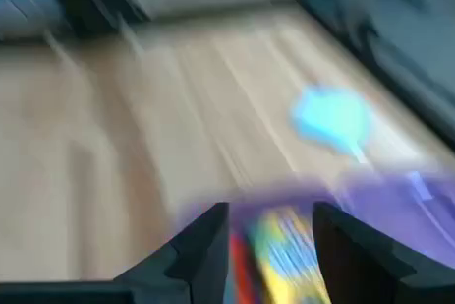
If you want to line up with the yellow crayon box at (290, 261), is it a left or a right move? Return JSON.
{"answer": "right"}

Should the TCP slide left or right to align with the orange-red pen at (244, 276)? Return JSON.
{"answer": "left"}

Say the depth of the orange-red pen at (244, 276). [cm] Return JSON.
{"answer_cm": 26.7}

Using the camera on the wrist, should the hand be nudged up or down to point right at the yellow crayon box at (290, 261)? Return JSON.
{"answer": "down"}

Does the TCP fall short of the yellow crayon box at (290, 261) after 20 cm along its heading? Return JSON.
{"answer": false}

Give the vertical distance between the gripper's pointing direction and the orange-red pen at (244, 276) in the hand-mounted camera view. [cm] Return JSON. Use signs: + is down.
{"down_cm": 13.1}

